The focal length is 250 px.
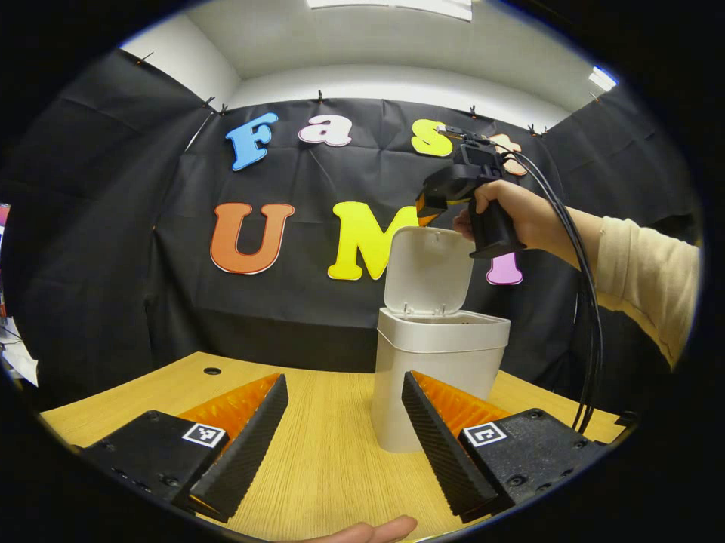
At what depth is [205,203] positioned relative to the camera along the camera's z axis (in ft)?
2.32

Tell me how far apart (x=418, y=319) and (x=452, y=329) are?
0.588ft

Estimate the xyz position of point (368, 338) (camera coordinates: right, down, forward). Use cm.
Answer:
(2.0, 24.8, 75.1)

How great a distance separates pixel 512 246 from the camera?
261 mm

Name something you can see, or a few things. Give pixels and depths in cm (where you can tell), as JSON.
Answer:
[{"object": "white garbage bin", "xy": [443, 350], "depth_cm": 28.0}, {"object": "cream sleeve", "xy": [648, 280]}, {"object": "wooden table", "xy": [322, 452], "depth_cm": 27.5}]

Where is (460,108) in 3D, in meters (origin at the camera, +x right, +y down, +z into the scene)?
(0.530, -0.976, 0.915)

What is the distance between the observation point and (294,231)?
77.7 cm

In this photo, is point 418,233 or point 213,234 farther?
point 213,234

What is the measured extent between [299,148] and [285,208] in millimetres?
313

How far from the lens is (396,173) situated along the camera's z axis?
2.744 ft

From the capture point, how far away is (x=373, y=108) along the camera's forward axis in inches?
34.04

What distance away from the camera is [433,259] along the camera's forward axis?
1.530 ft

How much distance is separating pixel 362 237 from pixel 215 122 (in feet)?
3.11

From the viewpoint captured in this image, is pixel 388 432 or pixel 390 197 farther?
pixel 390 197

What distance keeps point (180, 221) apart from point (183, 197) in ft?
0.37

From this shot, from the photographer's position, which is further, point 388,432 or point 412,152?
point 412,152

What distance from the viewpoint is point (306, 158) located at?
32.25 inches

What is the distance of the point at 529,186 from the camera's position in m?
0.83
